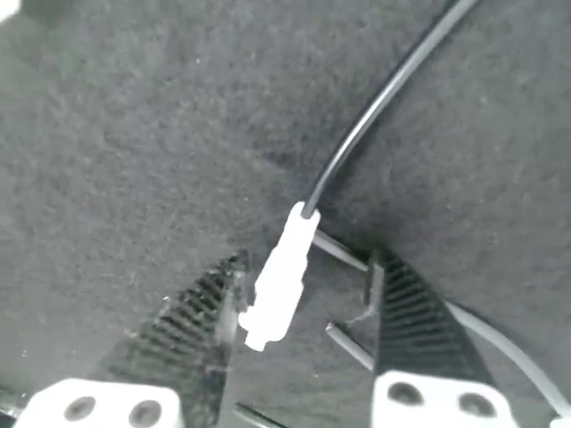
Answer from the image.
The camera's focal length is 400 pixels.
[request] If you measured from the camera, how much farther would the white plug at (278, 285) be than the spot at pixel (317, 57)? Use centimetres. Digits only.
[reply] 2.6
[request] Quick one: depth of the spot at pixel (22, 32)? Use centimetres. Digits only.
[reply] 9.1
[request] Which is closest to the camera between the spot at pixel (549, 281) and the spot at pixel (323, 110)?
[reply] spot at pixel (323, 110)
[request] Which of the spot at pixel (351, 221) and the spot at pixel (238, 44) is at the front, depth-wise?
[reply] spot at pixel (238, 44)
